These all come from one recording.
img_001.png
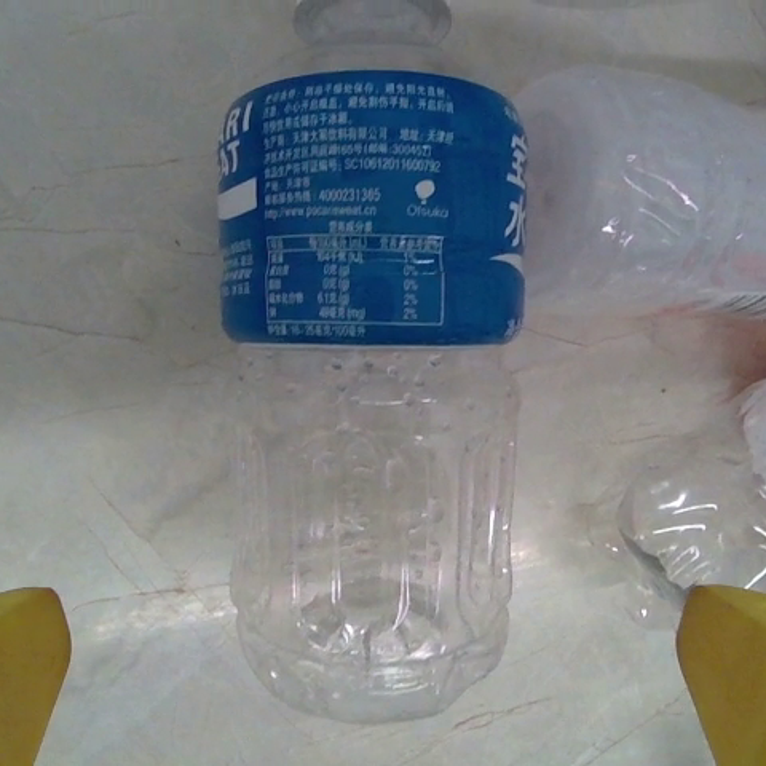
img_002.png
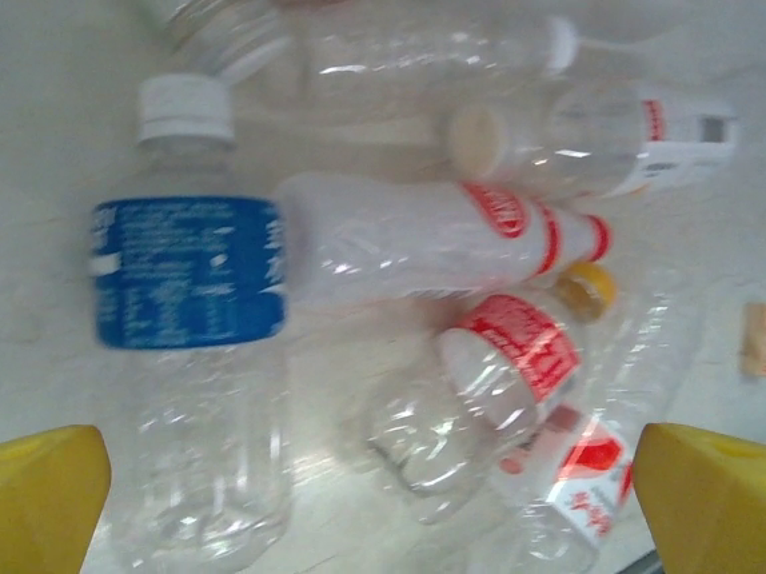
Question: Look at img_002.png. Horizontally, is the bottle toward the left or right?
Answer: right

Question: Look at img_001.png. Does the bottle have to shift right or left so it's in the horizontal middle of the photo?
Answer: left

